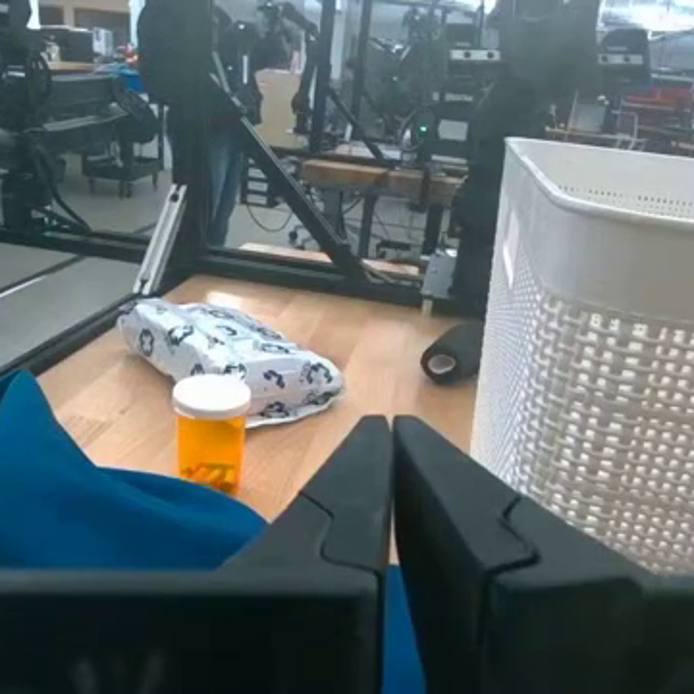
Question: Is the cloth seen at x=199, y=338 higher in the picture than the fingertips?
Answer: Yes.

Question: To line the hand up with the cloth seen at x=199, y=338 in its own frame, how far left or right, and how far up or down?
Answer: Left by 110 mm, then down by 102 mm.

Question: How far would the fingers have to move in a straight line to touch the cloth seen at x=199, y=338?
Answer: 376 mm.

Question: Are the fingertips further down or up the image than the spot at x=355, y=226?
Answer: Down.

